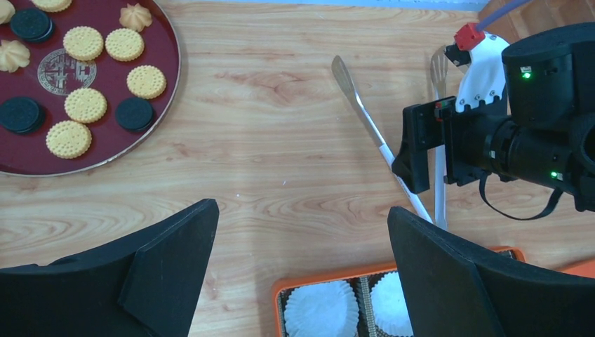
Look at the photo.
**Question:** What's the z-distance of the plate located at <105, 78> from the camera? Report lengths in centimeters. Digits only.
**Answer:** 40.8

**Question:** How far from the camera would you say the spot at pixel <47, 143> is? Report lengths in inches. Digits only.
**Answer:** 14.5

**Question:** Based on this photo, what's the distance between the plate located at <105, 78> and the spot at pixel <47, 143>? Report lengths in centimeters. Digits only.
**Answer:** 11.0

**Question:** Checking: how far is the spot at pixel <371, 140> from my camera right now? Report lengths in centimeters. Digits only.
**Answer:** 45.0

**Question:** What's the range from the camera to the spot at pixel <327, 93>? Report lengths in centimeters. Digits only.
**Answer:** 45.8

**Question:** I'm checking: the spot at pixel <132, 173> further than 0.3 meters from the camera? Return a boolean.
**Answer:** true

